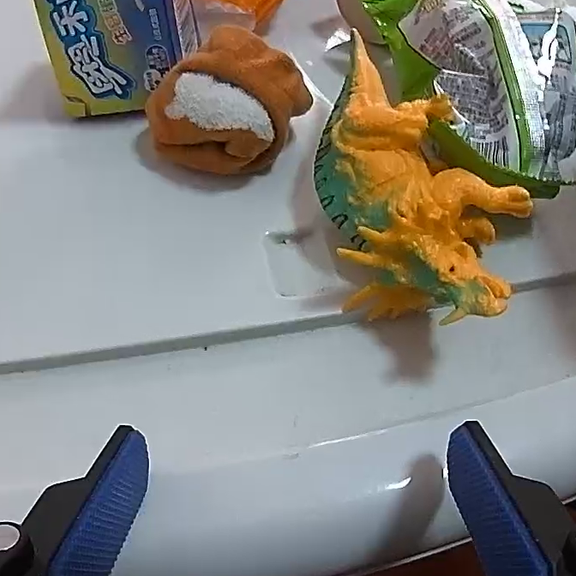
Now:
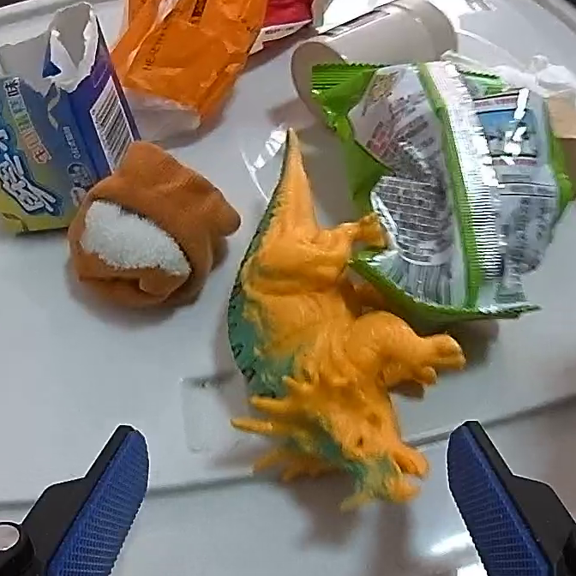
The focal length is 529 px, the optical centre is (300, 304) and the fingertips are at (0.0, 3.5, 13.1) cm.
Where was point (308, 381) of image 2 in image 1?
[404, 217]
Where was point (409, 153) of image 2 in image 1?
[463, 53]
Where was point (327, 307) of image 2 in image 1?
[412, 162]
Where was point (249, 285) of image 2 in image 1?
[340, 142]
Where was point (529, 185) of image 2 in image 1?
[565, 85]
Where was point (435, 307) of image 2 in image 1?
[500, 168]
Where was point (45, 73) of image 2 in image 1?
out of view
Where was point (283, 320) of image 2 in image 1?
[376, 170]
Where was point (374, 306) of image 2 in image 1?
[450, 164]
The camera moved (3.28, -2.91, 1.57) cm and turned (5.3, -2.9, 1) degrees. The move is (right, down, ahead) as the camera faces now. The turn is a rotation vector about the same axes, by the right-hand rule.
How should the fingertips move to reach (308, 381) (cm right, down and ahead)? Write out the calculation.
Same point in image 1: (404, 217)
Lens distortion: small
Without the rotation = (404, 217) rotated by (-5.3, 2.9, -1) degrees = (430, 264)
Shift in x = 430 - 308 = 122 px
Pixels from centre = 430 - 300 = 130 px
Depth = (focal length × move right - pixels from centre × move ahead) / shift = (529 × 3.28 - 130 × 1.57) / 122 = (1735.12 - 204.1) / 122 = 1531.02 / 122 = 12.5 cm
Right of the camera = (x - centre x) × depth / focal length = (308 - 300) × 12.5 / 529 = 0.2 cm
Down from the camera = (y - centre y) × depth / focal length = (381 - 304) × 12.5 / 529 = 1.8 cm
From the fingertips = (right, down, depth) - fingertips = (0.2, 1.8, 12.5) - (0.0, 3.5, 13.1) = (0.2, -1.7, -0.6) cm
Between the fingers? maybe
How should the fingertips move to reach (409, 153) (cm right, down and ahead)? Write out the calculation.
Same point in image 1: (463, 53)
Lens distortion: too large to triangulate
Estimated depth ≈ 15.9 cm
Right of the camera ≈ 3.4 cm
Down from the camera ≈ -4.7 cm
From the fingertips = (right, down, depth) - fingertips = (3.4, -4.7, 15.9) - (0.0, 3.5, 13.1) = (3.4, -8.2, 2.8) cm
Between the fingers? no
